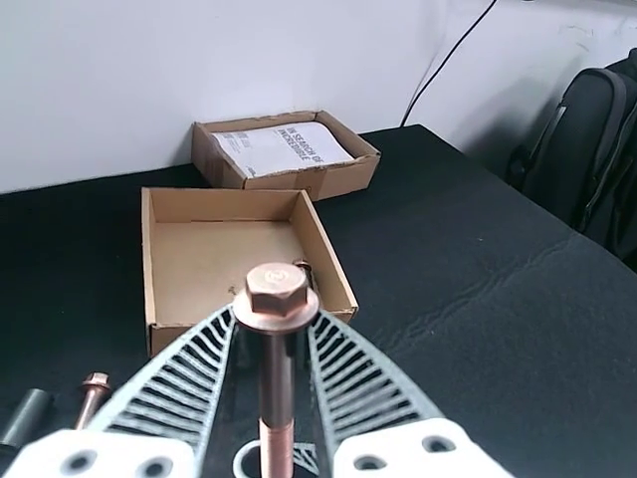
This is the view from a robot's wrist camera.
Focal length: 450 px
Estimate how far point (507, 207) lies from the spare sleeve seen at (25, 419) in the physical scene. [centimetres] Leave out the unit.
61.6
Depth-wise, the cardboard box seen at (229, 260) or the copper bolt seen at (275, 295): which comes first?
copper bolt
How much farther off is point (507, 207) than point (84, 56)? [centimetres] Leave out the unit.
27.8
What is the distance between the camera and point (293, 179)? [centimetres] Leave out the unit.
46.6
